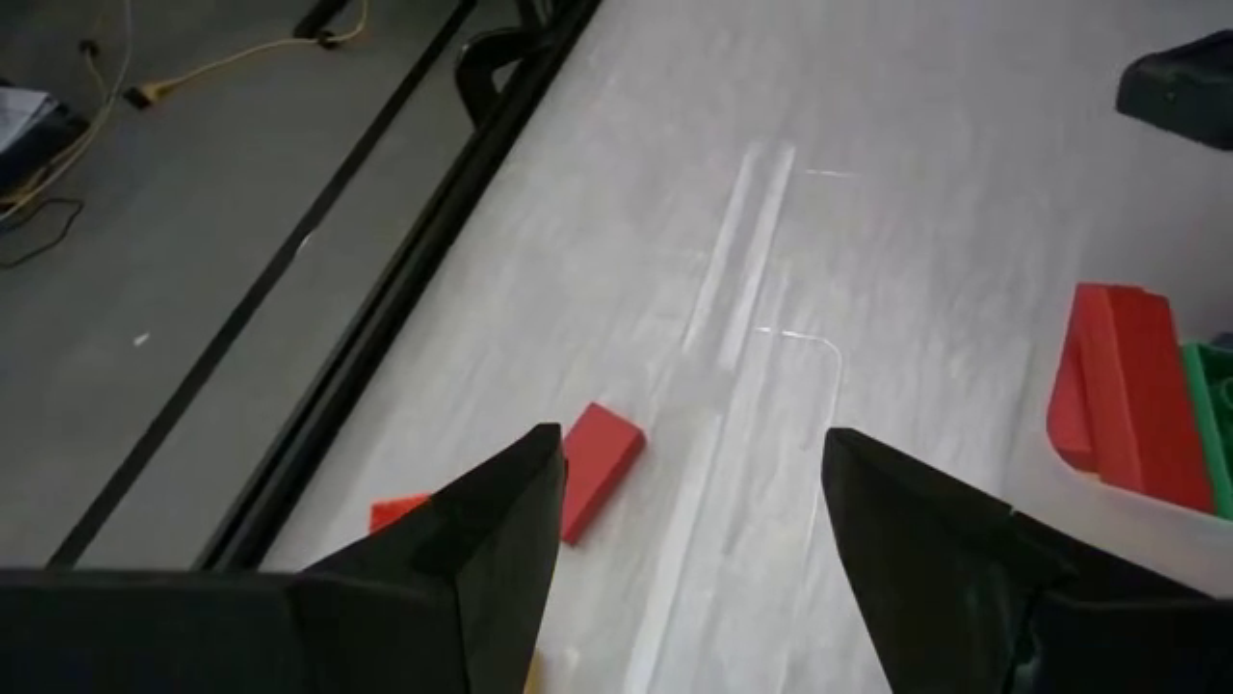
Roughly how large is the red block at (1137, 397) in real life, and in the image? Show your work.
Physical size: about 7.1 cm
Edges: (1115, 286), (1157, 496)
Apparent size = sqrt((1157 - 1115)^2 + (496 - 286)^2) = 214 px
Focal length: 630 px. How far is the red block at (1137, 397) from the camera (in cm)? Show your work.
Depth = focal length * physical size / apparent size = 630 * 7.1 / 214 = 20.9 cm
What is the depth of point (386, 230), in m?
1.884
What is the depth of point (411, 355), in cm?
35.8
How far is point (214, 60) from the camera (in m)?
2.710
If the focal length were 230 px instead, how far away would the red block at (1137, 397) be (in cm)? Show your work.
Depth = focal length * physical size / apparent size = 230 * 7.1 / 214 = 7.6 cm
